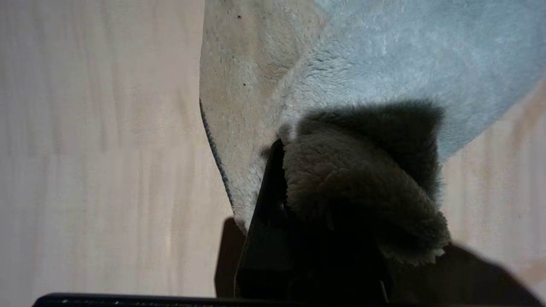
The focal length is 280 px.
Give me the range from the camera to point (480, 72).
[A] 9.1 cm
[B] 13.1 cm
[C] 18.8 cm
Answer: B
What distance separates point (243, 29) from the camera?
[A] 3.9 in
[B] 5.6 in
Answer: B
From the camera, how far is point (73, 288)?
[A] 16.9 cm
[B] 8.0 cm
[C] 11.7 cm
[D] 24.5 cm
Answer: A
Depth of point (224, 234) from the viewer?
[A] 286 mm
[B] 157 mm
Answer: B
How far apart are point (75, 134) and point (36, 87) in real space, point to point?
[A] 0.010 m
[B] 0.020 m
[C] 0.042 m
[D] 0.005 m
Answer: C
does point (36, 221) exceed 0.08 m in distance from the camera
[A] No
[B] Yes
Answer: B
